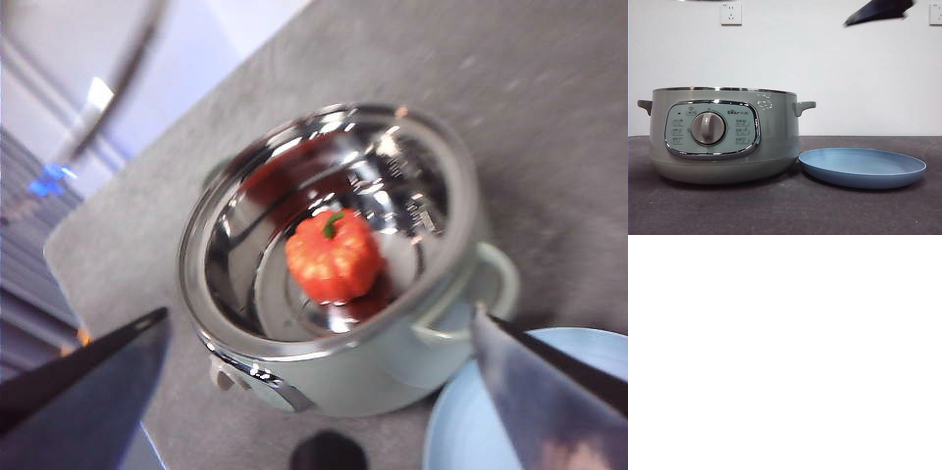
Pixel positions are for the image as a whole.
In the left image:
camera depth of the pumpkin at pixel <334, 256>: 348 mm
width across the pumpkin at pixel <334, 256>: 74 mm
